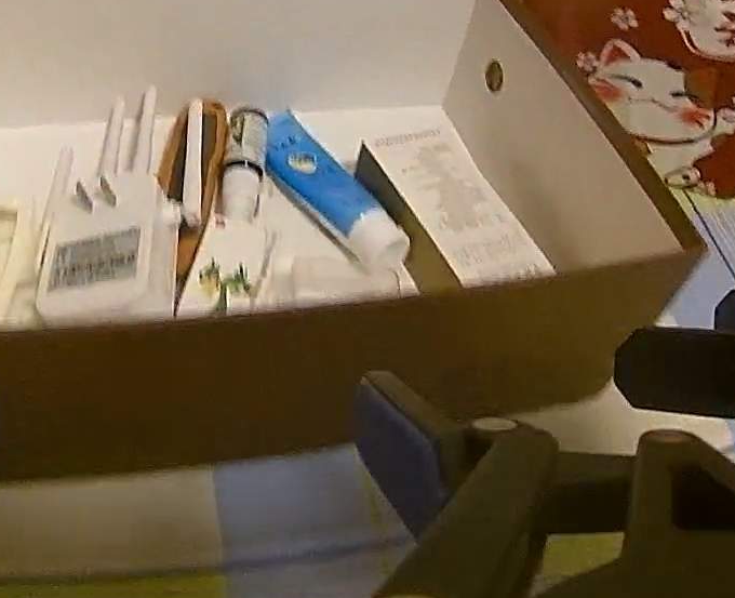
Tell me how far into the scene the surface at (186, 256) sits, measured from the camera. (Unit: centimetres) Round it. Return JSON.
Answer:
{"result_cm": 40}
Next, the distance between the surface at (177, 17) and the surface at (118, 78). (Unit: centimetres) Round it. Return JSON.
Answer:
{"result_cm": 6}
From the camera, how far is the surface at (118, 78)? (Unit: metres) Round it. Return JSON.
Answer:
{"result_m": 0.45}
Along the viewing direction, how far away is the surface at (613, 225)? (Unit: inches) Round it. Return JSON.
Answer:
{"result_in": 16}
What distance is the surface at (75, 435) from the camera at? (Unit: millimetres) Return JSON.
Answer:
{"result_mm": 295}
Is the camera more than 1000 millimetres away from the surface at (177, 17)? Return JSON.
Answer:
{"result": false}
